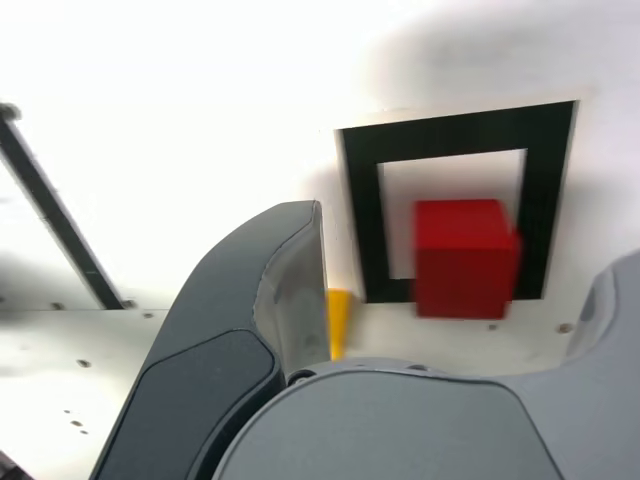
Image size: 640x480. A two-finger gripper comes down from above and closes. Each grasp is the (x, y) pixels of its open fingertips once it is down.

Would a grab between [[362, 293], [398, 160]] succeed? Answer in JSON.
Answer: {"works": false, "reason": "slips"}

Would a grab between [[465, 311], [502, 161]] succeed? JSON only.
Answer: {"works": true}

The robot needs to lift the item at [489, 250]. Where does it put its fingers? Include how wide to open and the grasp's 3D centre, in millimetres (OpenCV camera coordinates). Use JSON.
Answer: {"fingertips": [[389, 248], [523, 246]], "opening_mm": 63, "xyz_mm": [67, 3, 191]}

